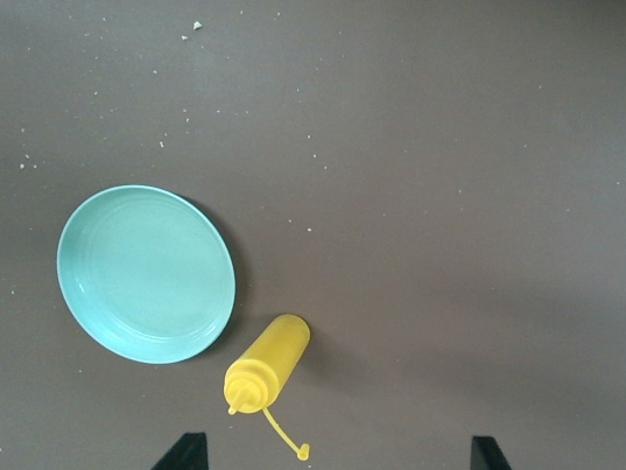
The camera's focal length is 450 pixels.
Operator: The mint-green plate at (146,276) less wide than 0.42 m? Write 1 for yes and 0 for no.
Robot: 1
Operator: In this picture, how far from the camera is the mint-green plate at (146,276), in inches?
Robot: It's 19.9 in away.
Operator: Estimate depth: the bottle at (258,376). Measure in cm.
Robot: The bottle at (258,376) sits about 37.3 cm away.
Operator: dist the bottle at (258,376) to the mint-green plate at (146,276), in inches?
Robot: It comes to 8.8 in.
